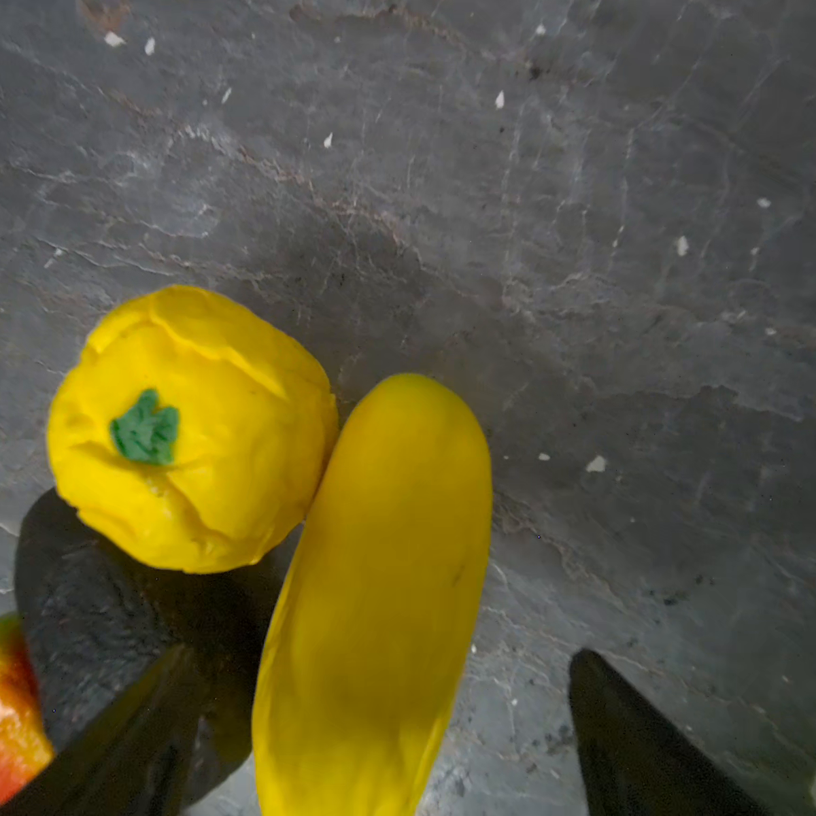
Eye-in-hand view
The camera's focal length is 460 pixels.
Q: If the end effector travels 4cm straight along where it's pointed, does it stop short of the bumpy yellow fruit at 200,514?
A: No.
Q: Please estimate the fingertips' distance from the avocado at 109,610. No need to be exact. Reply in plain English.
A: 8cm, roughly.
Q: Test item: indicate whether the bumpy yellow fruit at 200,514 is located left or right of the gripper. Reply in plain English.
A: Pretty sure it's left.
Q: In this picture, how far from the camera is the long yellow fruit at 372,627? No need to be exact. Reply in plain English.
A: Approximately 10cm.
